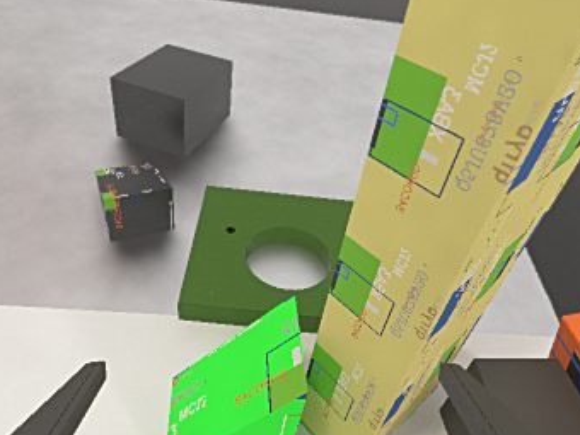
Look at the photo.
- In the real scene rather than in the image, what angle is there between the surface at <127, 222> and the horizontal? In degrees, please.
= 90
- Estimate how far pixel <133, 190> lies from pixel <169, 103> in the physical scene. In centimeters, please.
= 8.9
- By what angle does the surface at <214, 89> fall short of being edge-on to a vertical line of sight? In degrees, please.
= 1
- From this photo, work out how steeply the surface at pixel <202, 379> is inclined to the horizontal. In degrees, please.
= 51
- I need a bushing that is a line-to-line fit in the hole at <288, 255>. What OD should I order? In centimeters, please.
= 5.2
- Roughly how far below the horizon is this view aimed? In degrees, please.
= 41
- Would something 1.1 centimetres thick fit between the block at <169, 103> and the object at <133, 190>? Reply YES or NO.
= YES.
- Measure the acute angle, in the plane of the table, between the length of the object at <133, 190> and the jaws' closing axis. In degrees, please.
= 67
